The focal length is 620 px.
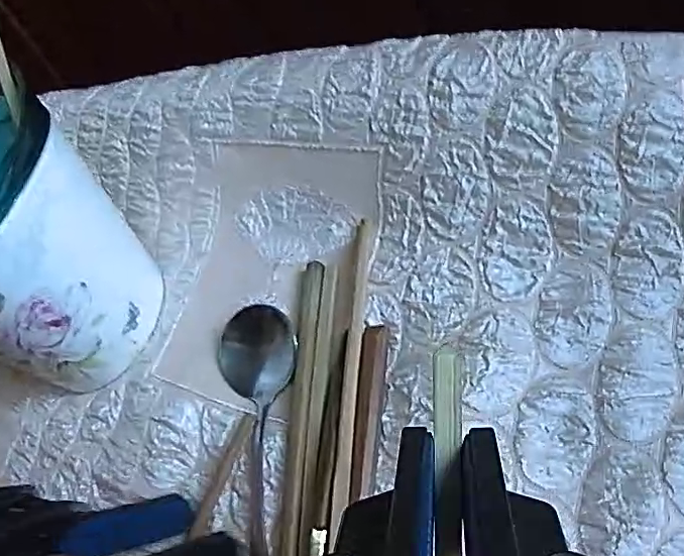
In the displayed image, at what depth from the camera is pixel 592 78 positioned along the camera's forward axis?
23.1 centimetres

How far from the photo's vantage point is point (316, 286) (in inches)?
11.18

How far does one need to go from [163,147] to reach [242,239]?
3.25 inches

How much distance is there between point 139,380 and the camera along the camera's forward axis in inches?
11.87

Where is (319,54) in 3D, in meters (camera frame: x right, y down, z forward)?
(-0.014, -0.114, 0.307)

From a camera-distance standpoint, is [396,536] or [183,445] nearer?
[396,536]

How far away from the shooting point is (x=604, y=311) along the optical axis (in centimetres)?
22.3

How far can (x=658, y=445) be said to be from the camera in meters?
0.190

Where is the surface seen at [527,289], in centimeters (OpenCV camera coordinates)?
(7.4, 0.4, 24.3)

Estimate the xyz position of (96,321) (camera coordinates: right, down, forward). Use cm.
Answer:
(-12.1, 2.0, 28.8)

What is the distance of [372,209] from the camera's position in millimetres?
285

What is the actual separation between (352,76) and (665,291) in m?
0.173

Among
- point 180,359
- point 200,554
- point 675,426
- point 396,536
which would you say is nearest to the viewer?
point 396,536

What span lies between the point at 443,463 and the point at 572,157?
165 mm

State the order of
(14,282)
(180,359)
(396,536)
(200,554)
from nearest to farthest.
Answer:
(396,536)
(200,554)
(14,282)
(180,359)

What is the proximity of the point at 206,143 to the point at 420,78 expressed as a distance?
0.128 meters

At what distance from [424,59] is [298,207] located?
0.094 meters

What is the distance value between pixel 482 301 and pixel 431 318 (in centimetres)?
2.2

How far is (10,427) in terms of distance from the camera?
328mm

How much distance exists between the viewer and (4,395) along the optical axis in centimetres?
34.5

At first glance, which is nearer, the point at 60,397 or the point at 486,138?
the point at 486,138

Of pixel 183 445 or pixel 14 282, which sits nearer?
pixel 14 282

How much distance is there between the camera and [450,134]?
262 mm
